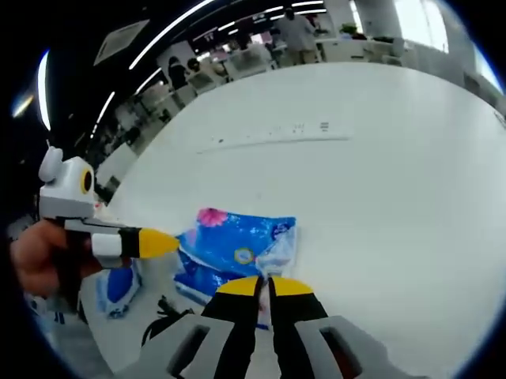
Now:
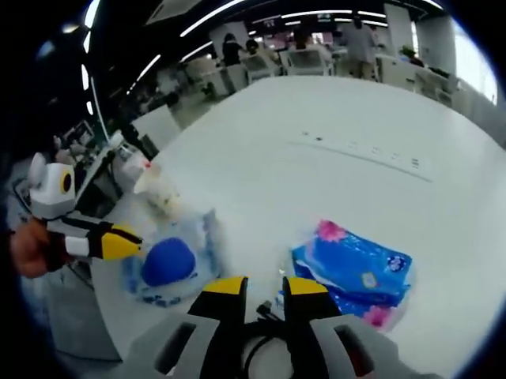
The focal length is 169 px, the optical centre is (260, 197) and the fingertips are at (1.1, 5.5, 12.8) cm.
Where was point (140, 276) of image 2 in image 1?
[107, 297]
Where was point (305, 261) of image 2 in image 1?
[184, 247]
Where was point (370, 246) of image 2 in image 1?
[253, 221]
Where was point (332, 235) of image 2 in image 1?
[215, 220]
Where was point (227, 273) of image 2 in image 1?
[145, 280]
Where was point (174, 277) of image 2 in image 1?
[124, 291]
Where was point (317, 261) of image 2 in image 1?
[195, 245]
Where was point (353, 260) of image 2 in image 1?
[230, 238]
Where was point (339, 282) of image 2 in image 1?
[212, 261]
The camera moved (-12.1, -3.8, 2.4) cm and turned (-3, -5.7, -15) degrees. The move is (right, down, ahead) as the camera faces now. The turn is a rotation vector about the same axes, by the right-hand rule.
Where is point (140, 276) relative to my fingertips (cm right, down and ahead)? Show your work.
Same point in image 1: (107, 297)
Lens distortion: too large to triangulate
Depth by eye ≈ 20.8 cm
Right of the camera ≈ -20.3 cm
Down from the camera ≈ 13.4 cm
From the fingertips = (right, down, depth) − fingertips = (-20.3, 13.4, 20.8) − (1.1, 5.5, 12.8) = (-21.4, 7.9, 8.0) cm
Would the fingertips close on that exact spot? no
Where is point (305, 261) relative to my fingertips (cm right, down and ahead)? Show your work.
Same point in image 1: (184, 247)
Lens distortion: too large to triangulate
Depth by eye ≈ 15.1 cm
Right of the camera ≈ 4.4 cm
Down from the camera ≈ 6.2 cm
From the fingertips = (right, down, depth) − fingertips = (4.4, 6.2, 15.1) − (1.1, 5.5, 12.8) = (3.3, 0.7, 2.3) cm
Would the fingertips close on that exact spot? no
